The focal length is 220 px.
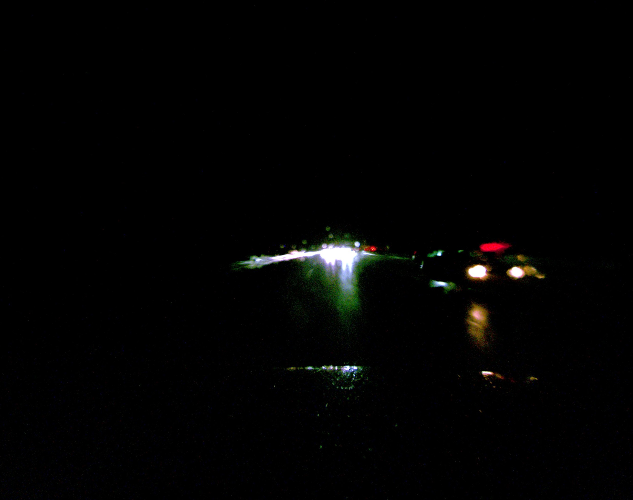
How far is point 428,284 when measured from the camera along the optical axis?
9.39 m

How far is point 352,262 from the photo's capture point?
27554mm

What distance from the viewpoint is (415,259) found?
1108 cm

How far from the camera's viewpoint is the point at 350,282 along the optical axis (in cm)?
1143

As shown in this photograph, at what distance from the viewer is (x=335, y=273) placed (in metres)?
15.5

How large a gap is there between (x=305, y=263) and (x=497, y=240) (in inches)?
1892

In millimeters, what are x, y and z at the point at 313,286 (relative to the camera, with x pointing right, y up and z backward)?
(-206, -1570, -10289)

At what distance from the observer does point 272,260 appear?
24348mm

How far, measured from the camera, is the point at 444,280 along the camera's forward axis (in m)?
8.80

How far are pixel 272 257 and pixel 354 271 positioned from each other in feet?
37.5

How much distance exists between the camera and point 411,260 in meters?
11.2

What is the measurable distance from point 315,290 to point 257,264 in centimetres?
1086

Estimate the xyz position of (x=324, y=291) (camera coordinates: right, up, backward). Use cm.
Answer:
(28, -158, -901)

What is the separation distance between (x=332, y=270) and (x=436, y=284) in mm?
9366

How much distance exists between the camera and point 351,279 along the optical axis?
12.3m

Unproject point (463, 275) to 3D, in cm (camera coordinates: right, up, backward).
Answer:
(570, -90, -867)

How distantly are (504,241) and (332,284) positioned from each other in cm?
5597
